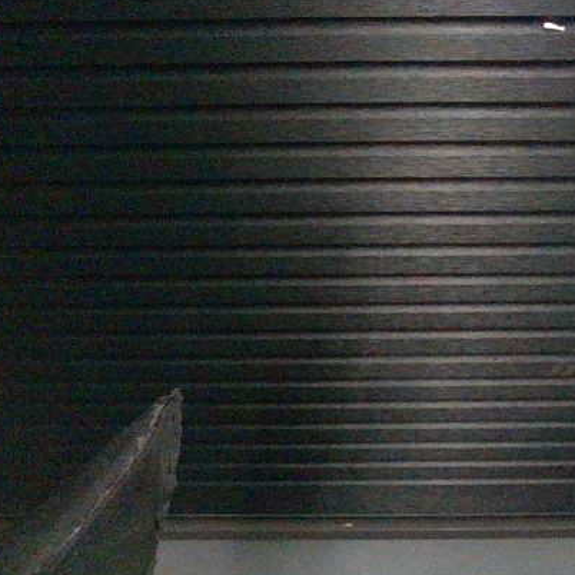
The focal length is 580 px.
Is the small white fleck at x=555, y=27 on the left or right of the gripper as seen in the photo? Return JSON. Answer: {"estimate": "right"}
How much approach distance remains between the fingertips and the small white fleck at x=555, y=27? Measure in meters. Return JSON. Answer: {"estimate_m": 0.254}
